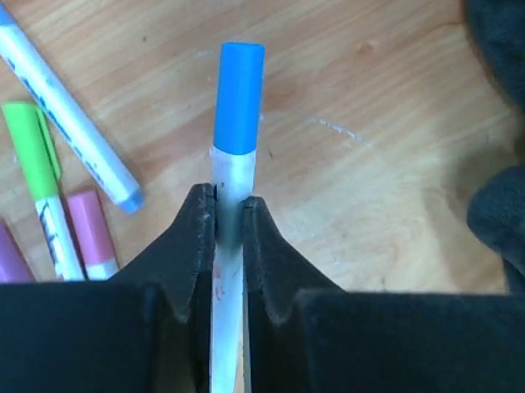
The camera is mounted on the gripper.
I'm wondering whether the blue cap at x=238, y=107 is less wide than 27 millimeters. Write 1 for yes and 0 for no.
1
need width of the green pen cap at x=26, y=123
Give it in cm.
1.5 centimeters.
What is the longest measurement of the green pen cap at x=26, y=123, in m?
0.040 meters.
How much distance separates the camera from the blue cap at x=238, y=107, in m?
0.137 meters.
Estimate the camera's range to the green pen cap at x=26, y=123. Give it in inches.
7.8 inches.
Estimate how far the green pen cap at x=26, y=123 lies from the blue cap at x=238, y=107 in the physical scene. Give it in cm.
10.6 centimeters.
